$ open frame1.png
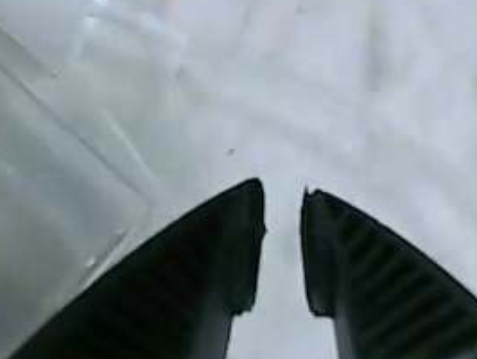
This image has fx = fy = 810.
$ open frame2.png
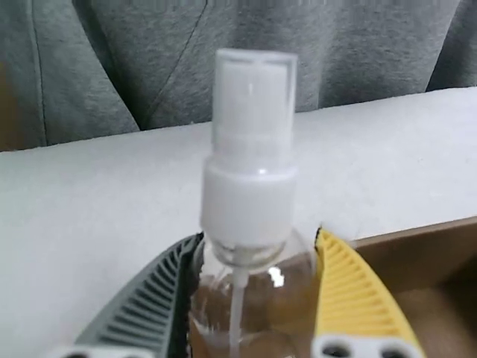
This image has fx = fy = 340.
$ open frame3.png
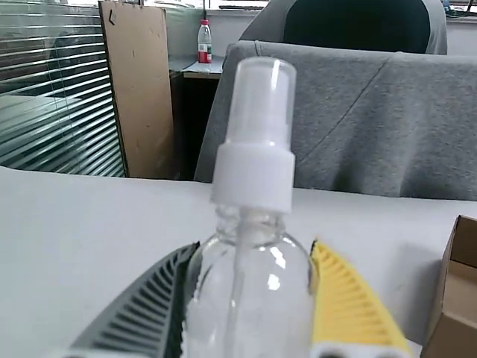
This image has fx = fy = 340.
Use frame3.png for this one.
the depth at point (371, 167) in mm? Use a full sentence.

The image puts point (371, 167) at a depth of 453 mm.

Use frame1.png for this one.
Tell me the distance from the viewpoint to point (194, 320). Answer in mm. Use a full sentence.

In camera coordinates, point (194, 320) has a depth of 107 mm.

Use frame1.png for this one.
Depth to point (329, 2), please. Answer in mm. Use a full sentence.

From the lens, point (329, 2) is about 180 mm away.

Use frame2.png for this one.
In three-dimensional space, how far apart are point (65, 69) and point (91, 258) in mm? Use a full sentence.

The vector from point (65, 69) to point (91, 258) has a length of 171 mm.

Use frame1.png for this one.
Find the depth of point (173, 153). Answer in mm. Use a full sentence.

The distance from the camera to point (173, 153) is 166 mm.

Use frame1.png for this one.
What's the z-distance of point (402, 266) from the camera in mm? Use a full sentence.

The distance between the lens and point (402, 266) is 118 mm.

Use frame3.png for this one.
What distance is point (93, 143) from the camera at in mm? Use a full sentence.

The scene depth at point (93, 143) is 877 mm.

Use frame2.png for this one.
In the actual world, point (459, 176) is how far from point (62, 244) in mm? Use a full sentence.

Measured point to point, point (459, 176) and point (62, 244) are 265 mm apart.

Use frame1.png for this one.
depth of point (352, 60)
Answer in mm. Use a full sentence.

Measured from the camera, point (352, 60) is 178 mm away.

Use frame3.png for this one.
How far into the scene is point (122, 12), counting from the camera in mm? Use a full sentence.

The scene depth at point (122, 12) is 874 mm.

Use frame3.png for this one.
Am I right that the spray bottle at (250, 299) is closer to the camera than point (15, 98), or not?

Yes

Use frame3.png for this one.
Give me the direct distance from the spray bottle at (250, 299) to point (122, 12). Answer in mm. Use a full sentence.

The distance separating the spray bottle at (250, 299) and point (122, 12) is roughly 961 mm.

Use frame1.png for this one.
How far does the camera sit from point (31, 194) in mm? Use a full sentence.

The camera is separated from point (31, 194) by 159 mm.

